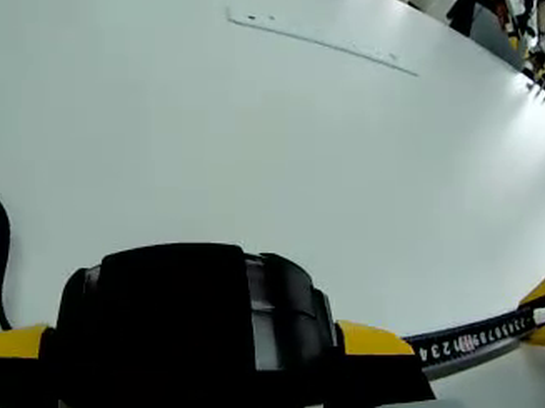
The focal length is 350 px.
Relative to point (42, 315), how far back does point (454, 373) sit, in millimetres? Roughly 57mm
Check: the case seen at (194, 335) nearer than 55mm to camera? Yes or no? No
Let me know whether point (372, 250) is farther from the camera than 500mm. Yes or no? No
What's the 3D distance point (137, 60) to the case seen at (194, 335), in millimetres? Roughly 269mm
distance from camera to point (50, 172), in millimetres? Roughly 174mm
